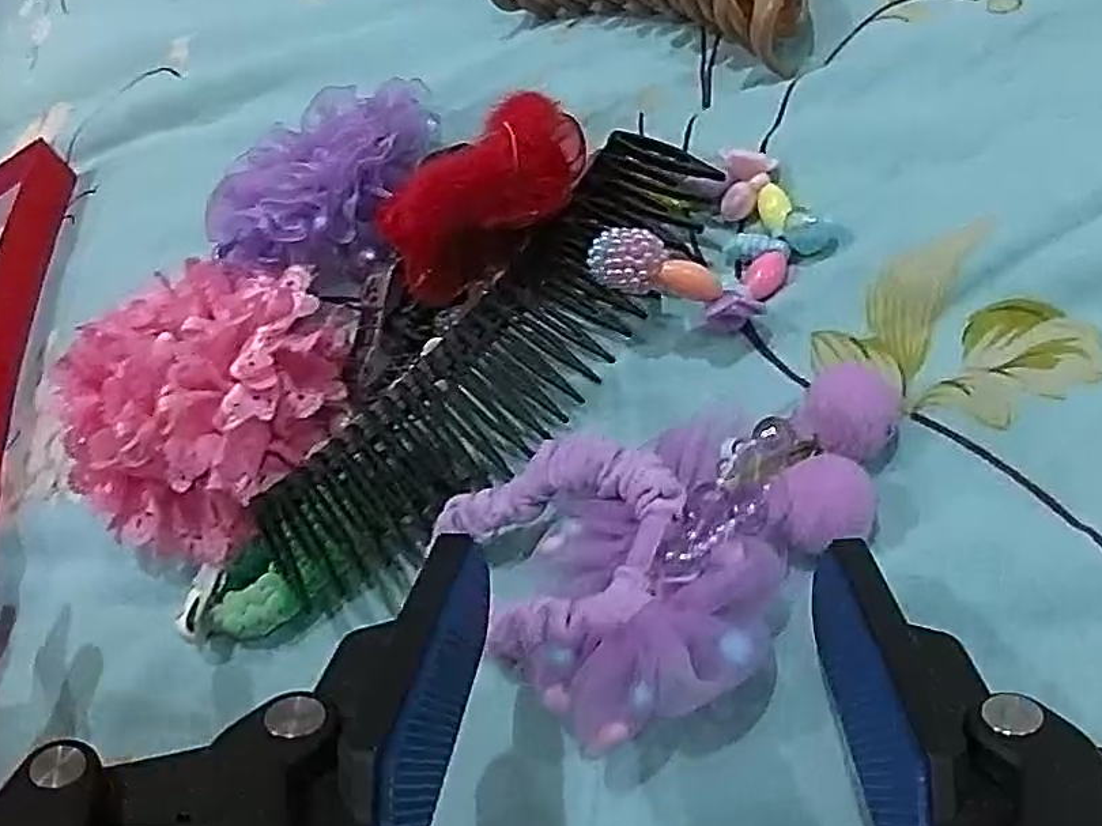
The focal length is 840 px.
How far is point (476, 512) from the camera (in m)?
0.166
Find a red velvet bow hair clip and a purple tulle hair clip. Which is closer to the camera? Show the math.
Red velvet bow hair clip: at (463, 212), depth ≈ 18.8 cm
Purple tulle hair clip: at (667, 550), depth ≈ 13.6 cm
Comparison: 13.6 < 18.8
Closer to the camera: purple tulle hair clip
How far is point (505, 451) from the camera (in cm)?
18.0
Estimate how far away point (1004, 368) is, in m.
0.143
